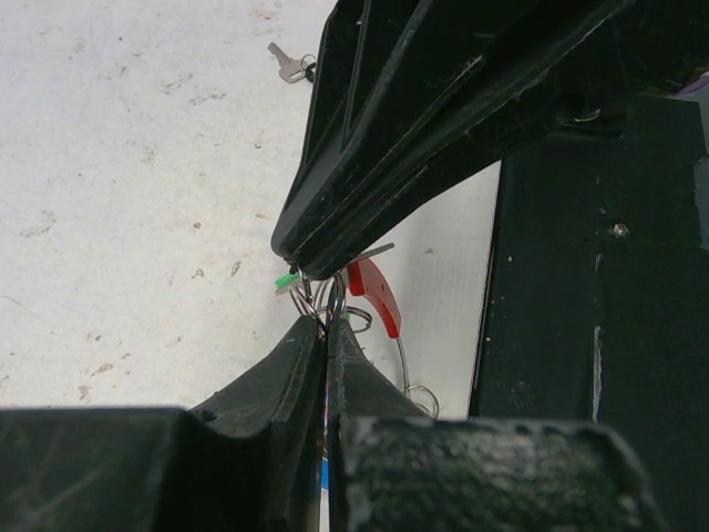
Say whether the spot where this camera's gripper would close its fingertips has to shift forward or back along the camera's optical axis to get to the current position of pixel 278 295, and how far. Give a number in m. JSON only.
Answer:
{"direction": "forward", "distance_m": 0.145}

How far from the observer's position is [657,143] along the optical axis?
0.350 m

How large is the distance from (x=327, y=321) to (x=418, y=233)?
18.5 cm

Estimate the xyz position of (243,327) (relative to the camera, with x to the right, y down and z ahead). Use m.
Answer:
(-0.067, 0.037, 0.288)

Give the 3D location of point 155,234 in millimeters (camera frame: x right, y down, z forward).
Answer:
(-135, -21, 320)

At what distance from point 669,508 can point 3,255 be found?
420 millimetres

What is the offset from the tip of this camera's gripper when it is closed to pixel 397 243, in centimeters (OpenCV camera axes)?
(3.7, -3.4, 16.6)

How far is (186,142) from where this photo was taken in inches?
14.12

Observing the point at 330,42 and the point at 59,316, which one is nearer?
the point at 330,42

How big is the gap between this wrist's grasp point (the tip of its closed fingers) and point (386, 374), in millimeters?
135

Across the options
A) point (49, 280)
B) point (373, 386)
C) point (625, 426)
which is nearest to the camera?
point (373, 386)

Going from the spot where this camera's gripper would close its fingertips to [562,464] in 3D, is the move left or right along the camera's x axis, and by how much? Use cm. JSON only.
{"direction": "right", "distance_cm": 2.3}

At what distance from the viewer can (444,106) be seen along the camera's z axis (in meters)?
0.110

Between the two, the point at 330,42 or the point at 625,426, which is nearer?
the point at 330,42

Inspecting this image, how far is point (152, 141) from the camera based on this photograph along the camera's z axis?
0.359 metres

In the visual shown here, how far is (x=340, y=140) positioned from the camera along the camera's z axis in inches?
4.99

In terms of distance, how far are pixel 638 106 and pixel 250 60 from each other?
0.308m

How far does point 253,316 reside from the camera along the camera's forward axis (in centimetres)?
29.2

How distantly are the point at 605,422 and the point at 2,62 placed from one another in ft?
1.747

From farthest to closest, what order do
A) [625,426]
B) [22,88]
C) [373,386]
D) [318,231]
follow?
[22,88] → [625,426] → [318,231] → [373,386]

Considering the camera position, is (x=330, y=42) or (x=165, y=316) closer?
(x=330, y=42)

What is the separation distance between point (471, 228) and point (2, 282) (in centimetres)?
31.0

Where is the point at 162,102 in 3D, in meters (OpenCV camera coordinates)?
(-0.154, -0.130, 0.378)

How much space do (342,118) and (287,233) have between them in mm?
37

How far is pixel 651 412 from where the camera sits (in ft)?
0.858

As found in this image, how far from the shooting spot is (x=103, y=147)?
0.357 m

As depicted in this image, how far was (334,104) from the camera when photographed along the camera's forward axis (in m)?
0.145
